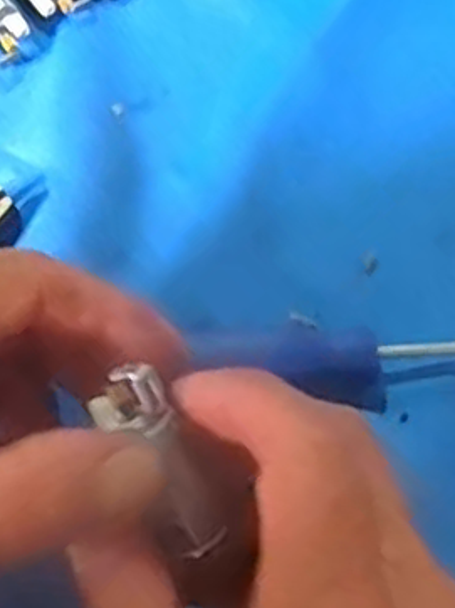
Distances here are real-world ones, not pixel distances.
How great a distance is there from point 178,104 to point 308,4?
0.062 metres

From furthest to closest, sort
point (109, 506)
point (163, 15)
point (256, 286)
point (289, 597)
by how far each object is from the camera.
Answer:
point (163, 15)
point (256, 286)
point (109, 506)
point (289, 597)

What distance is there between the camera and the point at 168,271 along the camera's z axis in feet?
1.062

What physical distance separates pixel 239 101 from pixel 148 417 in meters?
0.143

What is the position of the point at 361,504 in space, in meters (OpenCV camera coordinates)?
(0.028, 0.041, 0.208)

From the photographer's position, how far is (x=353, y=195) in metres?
0.330

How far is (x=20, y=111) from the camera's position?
35.0 cm

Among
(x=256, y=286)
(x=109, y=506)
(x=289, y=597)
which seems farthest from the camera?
(x=256, y=286)

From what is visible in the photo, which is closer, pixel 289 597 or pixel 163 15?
pixel 289 597

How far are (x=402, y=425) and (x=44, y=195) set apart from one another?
138 millimetres

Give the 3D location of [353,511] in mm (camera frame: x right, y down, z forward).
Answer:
(26, 42, 206)

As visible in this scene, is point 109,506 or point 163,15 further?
point 163,15

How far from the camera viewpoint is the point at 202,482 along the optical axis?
24.8 centimetres

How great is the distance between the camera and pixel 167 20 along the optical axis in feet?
1.172

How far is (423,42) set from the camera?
34.5cm

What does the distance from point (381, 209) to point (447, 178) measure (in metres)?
0.026

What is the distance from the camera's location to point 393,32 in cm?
34.6

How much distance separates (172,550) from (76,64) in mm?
184

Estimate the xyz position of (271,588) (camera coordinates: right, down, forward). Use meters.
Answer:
(0.009, 0.057, 0.206)

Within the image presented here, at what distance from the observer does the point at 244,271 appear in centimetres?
32.3

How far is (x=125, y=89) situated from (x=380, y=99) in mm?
89

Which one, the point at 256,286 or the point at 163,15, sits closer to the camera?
the point at 256,286

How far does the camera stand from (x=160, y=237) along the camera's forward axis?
327 mm
